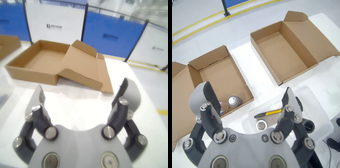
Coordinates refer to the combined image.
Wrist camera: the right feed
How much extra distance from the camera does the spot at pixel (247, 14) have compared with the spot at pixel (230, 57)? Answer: approx. 130.1 centimetres
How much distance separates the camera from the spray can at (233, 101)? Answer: approx. 27.8 centimetres
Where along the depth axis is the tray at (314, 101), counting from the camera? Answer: approx. 29.7 centimetres
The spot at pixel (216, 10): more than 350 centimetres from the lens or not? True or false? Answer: false
